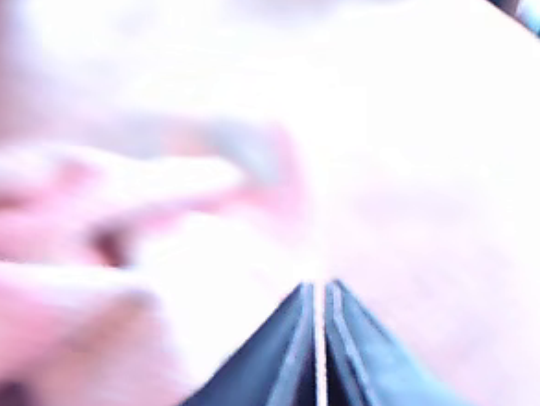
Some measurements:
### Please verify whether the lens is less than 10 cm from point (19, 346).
no

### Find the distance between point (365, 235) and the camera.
43.1 cm

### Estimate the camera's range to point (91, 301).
28.6 cm

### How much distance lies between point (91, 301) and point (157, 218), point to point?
7.1 cm

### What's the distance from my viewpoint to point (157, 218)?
35.0 cm

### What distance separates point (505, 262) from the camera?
46.7 cm

